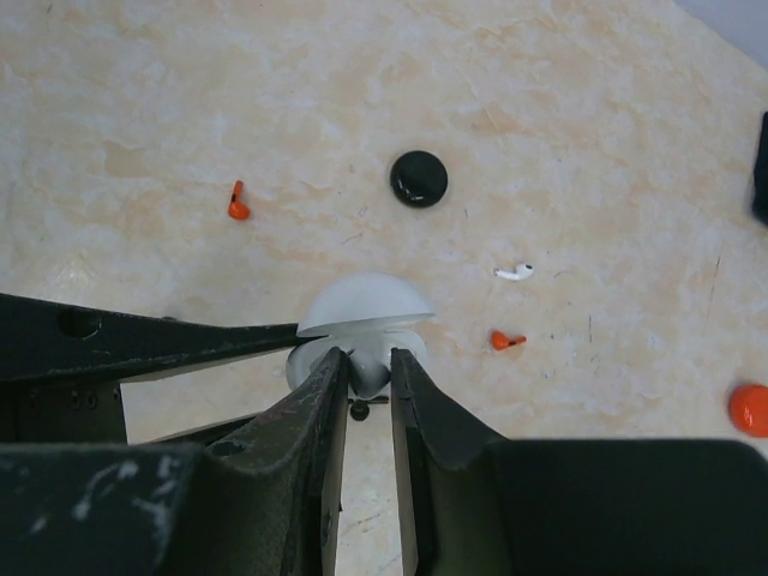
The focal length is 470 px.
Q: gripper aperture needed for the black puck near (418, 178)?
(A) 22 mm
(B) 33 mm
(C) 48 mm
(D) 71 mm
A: C
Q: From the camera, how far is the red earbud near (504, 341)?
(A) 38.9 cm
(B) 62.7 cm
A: A
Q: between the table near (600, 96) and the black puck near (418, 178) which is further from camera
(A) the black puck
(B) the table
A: B
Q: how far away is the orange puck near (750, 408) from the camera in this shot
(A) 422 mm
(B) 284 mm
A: A
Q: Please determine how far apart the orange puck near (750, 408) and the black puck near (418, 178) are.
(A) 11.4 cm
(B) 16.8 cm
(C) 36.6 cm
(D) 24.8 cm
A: C
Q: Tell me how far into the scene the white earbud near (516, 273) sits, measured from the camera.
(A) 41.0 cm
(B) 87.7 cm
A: A
